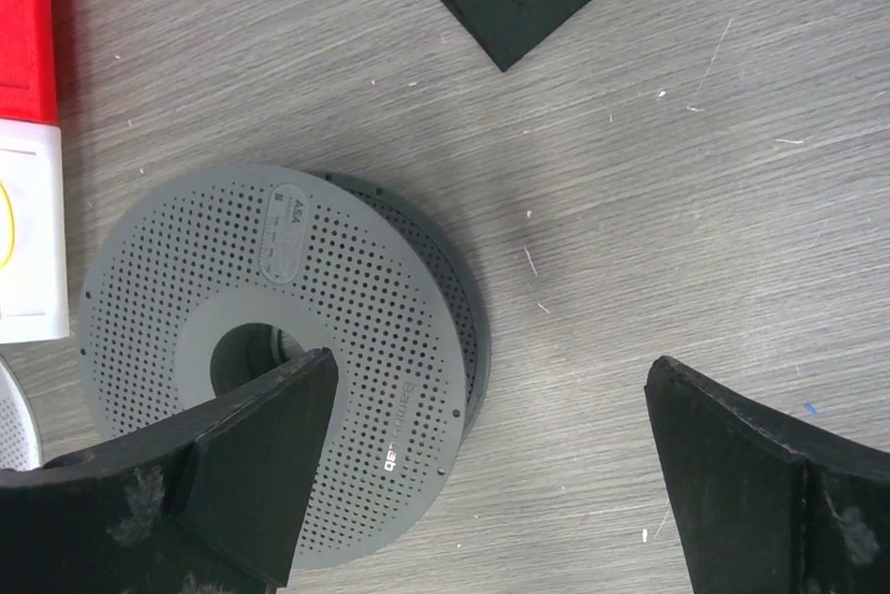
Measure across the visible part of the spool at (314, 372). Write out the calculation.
Real size ~ 19.4 cm
Edge pixels: (109, 235), (452, 465)
Size in the image = sqrt((452 - 109)**2 + (465 - 235)**2) = 413 px
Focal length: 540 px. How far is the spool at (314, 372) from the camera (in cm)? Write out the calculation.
Distance from the camera = focal length * real size / size in the image = 540 * 19.4 / 413 = 25.4 cm
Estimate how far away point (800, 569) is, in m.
0.08
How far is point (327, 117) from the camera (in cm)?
29.1
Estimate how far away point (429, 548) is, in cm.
33.2
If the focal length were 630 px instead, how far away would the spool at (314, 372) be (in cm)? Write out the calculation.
Distance from the camera = focal length * real size / size in the image = 630 * 19.4 / 413 = 29.6 cm
